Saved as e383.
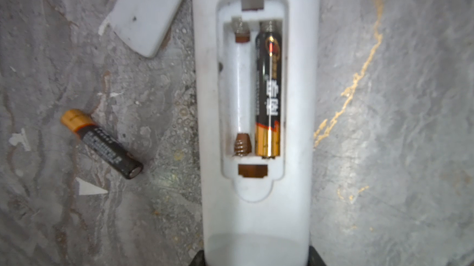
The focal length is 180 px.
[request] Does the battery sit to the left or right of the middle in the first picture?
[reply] Left
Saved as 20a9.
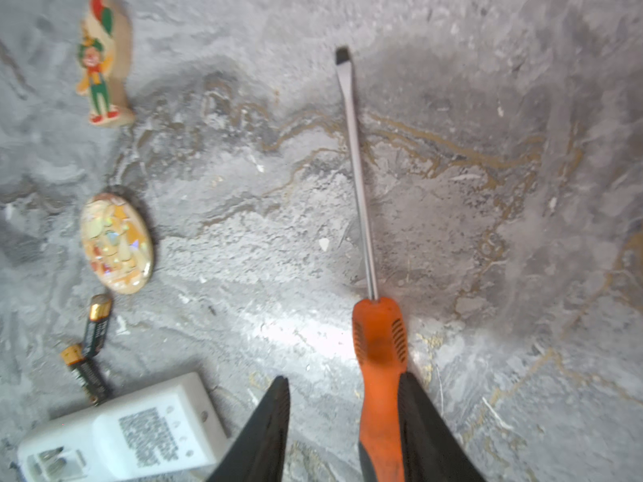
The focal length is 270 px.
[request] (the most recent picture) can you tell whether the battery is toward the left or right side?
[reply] Left
